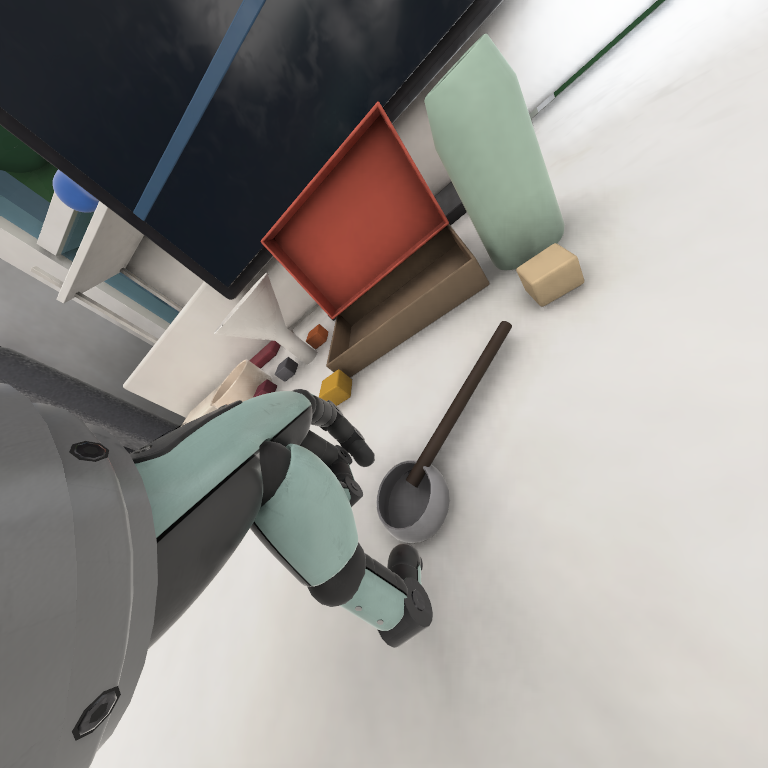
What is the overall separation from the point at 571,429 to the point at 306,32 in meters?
0.485

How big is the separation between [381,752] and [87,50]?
65.8 cm

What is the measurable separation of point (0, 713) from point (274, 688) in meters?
0.197

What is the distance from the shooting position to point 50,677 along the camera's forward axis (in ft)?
0.083

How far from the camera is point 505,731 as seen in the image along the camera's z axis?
9.0 cm

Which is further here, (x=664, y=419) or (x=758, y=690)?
(x=664, y=419)

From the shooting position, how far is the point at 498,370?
0.178m

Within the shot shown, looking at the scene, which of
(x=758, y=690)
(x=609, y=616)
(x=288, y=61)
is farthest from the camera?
(x=288, y=61)

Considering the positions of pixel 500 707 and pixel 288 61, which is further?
pixel 288 61

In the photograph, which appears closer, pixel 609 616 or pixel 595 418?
pixel 609 616

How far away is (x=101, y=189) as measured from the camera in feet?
1.326

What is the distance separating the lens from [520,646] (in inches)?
3.92

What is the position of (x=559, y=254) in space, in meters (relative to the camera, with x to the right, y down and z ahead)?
(0.111, -0.082, 0.171)

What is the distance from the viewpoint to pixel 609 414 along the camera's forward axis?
0.123m

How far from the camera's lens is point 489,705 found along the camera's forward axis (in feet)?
0.315

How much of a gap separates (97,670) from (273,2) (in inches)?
20.41

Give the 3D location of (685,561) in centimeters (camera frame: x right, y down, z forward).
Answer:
(9.7, 5.7, 8.6)

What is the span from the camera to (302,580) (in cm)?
7.5

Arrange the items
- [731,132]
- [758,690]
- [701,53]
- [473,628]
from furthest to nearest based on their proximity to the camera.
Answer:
[701,53] > [731,132] > [473,628] > [758,690]

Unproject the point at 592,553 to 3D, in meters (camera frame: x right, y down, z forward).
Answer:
(0.078, 0.064, 0.101)

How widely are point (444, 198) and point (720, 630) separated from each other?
48.9 centimetres

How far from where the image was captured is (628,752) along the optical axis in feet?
0.244

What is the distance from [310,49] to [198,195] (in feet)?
0.779
